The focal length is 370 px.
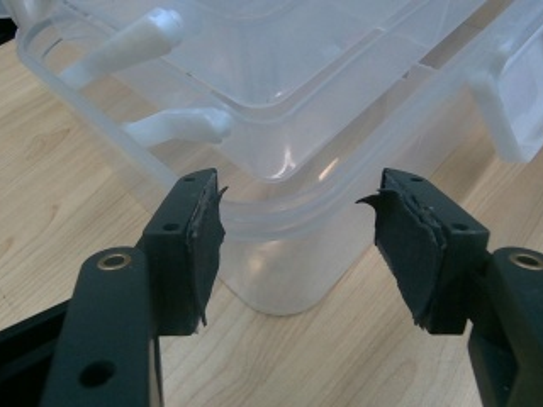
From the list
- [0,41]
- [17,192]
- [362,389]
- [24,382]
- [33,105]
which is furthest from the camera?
[0,41]

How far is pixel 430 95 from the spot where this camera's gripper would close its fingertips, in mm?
68

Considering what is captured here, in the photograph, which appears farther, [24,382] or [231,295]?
[231,295]

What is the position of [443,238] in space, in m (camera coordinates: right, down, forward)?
(0.036, 0.007, 0.076)

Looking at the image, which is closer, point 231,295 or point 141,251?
point 141,251

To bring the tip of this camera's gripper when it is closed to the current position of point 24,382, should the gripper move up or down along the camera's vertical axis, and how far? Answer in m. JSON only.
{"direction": "down", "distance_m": 0.028}

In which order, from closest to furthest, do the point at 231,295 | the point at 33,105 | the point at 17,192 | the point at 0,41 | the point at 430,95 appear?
the point at 430,95 < the point at 231,295 < the point at 17,192 < the point at 33,105 < the point at 0,41

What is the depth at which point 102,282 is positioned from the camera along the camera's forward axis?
68 millimetres

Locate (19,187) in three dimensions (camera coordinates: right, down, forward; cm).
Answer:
(-17.9, -1.1, 26.1)

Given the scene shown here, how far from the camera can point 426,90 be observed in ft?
0.445

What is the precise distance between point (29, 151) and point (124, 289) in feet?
0.899

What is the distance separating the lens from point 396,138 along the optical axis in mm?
125

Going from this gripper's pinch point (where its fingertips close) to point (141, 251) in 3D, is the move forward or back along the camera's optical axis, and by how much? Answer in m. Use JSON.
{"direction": "back", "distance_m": 0.035}

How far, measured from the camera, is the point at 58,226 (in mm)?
238

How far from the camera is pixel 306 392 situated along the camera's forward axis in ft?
0.555

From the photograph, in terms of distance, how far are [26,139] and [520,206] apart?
0.353 m

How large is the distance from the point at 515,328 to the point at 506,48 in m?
0.131

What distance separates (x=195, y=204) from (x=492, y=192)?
0.202 meters

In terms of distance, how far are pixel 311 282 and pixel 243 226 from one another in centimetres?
8.6

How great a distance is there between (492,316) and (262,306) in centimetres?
13.0

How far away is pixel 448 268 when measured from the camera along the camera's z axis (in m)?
0.077

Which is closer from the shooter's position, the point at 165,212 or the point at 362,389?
the point at 165,212

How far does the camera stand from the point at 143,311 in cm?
6.1

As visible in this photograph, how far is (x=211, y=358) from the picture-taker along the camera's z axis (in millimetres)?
181

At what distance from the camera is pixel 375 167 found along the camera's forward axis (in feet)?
0.401

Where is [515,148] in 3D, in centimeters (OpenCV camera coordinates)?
(11.0, -2.5, 16.5)

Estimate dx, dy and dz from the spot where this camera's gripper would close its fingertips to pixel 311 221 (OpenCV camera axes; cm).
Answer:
(0.3, 0.4, 0.8)
